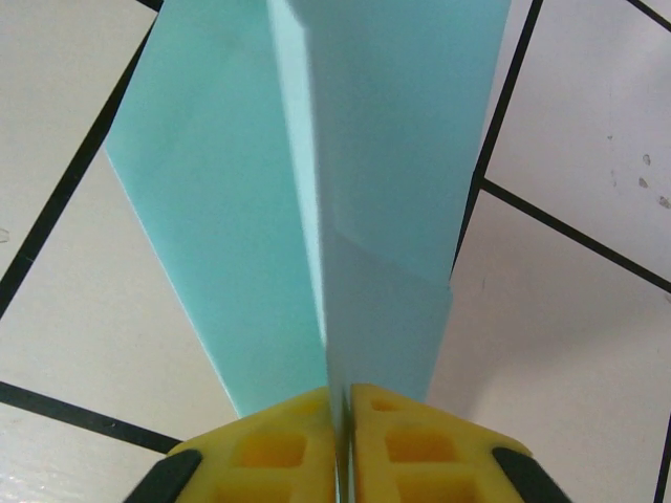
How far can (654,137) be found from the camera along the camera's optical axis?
6.07 inches

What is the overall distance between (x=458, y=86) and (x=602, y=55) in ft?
0.23

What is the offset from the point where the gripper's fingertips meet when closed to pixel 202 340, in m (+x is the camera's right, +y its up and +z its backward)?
(-0.035, 0.014, -0.009)

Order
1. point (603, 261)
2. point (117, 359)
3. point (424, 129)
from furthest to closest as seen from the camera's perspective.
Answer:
point (603, 261), point (424, 129), point (117, 359)

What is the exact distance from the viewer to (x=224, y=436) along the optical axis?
70 millimetres

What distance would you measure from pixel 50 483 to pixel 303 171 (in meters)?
0.09

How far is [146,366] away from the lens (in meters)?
0.10

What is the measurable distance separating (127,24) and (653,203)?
18.1cm

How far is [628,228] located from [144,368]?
0.529ft

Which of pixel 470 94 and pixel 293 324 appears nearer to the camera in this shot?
pixel 293 324

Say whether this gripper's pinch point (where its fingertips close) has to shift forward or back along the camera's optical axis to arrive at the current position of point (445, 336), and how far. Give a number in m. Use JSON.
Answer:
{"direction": "forward", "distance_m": 0.028}

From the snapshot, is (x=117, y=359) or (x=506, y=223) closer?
(x=117, y=359)

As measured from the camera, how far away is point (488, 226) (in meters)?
0.13

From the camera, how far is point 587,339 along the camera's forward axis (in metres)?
0.14

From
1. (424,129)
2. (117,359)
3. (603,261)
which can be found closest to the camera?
(117,359)

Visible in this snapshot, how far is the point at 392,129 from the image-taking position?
11.5cm

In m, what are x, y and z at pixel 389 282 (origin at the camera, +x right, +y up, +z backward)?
(0.015, -0.007, -0.112)

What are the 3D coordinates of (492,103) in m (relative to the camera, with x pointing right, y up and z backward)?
(0.051, 0.050, -0.135)

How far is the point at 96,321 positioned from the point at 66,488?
3.7 cm

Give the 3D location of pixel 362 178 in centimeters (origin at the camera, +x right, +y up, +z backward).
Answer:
(0.7, 2.1, -11.0)

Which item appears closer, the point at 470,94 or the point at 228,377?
the point at 228,377

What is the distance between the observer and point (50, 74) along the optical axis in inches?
3.90

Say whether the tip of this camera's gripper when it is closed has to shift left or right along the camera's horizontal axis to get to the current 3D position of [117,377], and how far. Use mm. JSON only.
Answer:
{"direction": "left", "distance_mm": 53}

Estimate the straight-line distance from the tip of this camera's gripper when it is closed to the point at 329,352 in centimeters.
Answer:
1.5

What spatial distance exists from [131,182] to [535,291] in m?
0.12

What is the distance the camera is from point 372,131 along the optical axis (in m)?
0.11

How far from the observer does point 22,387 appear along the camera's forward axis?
91 mm
